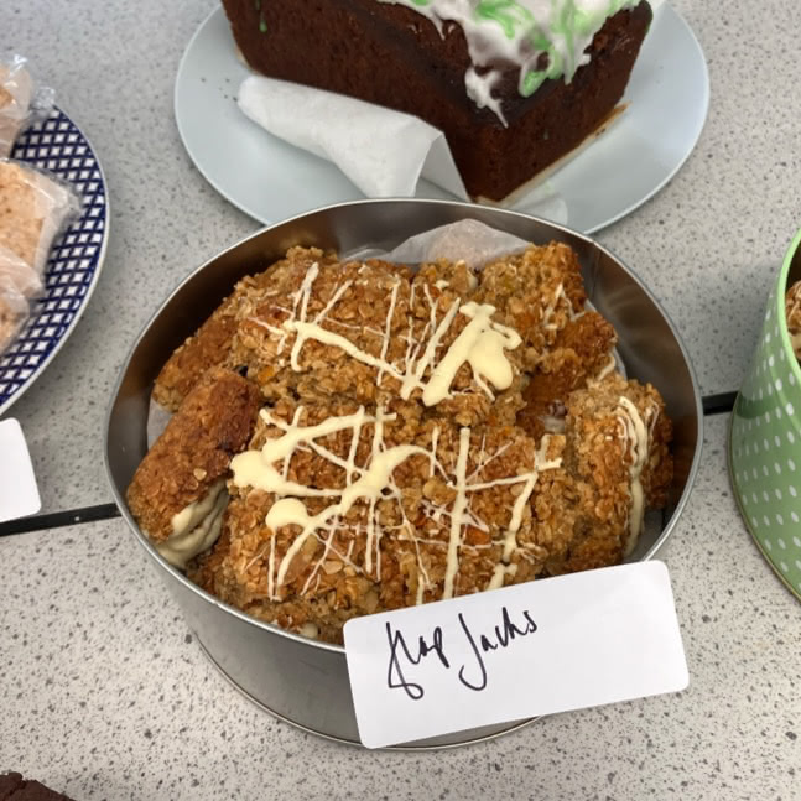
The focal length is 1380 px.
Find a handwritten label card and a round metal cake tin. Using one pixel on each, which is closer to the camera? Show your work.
Handwritten label card: pixel (515, 654), depth: about 39.5 cm
Round metal cake tin: pixel (353, 229), depth: about 51.6 cm
Comparison: 39.5 < 51.6
Closer: handwritten label card
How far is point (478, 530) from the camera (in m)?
0.432
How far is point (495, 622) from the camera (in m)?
0.396
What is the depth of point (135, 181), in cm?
60.6
